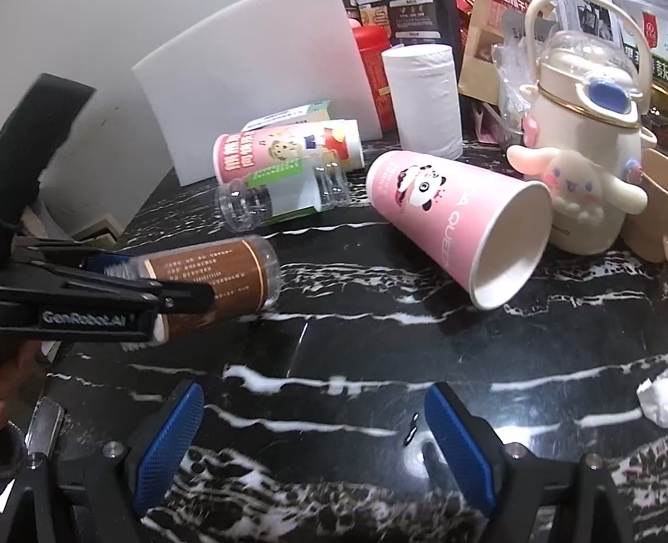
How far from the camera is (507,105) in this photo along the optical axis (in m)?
0.260

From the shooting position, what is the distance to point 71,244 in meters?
0.148

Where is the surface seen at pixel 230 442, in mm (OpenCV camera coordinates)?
(-70, 116, 182)

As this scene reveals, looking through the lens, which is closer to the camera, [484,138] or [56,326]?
[56,326]

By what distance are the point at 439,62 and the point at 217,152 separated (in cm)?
26.2

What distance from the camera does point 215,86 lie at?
0.374 m

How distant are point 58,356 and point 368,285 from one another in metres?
0.434

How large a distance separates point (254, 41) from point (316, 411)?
0.424 m

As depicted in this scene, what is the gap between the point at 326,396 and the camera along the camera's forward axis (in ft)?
0.625

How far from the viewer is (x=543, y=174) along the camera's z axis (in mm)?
163

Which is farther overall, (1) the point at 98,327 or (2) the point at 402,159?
(2) the point at 402,159

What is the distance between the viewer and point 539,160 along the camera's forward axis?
0.533ft

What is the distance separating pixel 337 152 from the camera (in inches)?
11.47

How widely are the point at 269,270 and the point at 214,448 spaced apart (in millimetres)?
134

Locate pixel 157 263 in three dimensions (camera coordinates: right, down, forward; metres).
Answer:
(-0.108, -0.007, 0.170)

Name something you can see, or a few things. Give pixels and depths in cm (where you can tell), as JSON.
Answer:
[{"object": "white board", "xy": [255, 73], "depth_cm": 35.4}, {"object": "pink panda paper cup", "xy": [447, 220], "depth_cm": 17.5}, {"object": "cream kettle-shaped bottle", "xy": [585, 149]}]

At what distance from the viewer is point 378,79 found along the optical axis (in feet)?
1.157
